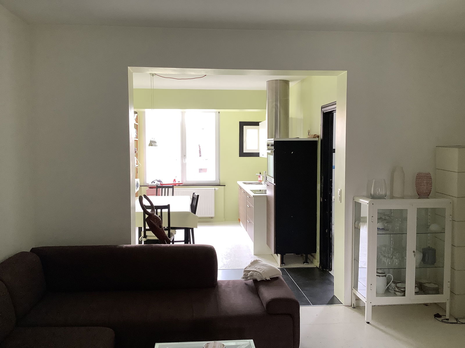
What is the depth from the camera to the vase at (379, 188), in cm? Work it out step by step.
Edges: (378, 178), (378, 199)
True size parallel to the image plane: about 19.6 cm
Size in the image = 199 - 178 = 21 px
Focal length: about 420 px
Distance from the camera = focal length * true size / size in the image = 420 * 19.6 / 21 = 392.0 cm
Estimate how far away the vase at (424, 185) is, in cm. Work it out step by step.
Edges: (423, 172), (423, 198)
True size parallel to the image plane: about 24.8 cm
Size in the image = 198 - 172 = 26 px
Distance from the camera = focal length * true size / size in the image = 420 * 24.8 / 26 = 400.6 cm
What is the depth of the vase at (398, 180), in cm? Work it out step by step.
Edges: (399, 166), (398, 197)
True size parallel to the image plane: about 30.4 cm
Size in the image = sqrt((399 - 398)^2 + (197 - 166)^2) = 31 px
Distance from the camera = focal length * true size / size in the image = 420 * 30.4 / 31 = 411.9 cm
